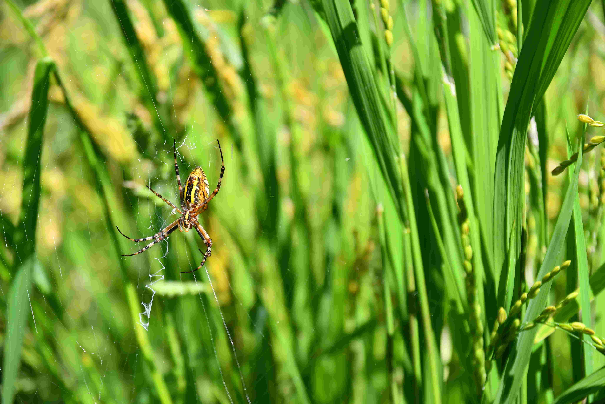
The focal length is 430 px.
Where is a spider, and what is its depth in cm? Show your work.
Pixel: (188, 206)
Endpoints: (136, 254), (219, 143)
Span in the image = sqrt((219 - 136)^2 + (254 - 143)^2) = 139 px
True span: about 4.5 cm
Depth = focal length * true span / span in the image = 430 * 4.5 / 139 = 13.9 cm
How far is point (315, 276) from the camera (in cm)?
11.7
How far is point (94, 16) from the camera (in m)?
0.155
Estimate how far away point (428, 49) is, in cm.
8.3
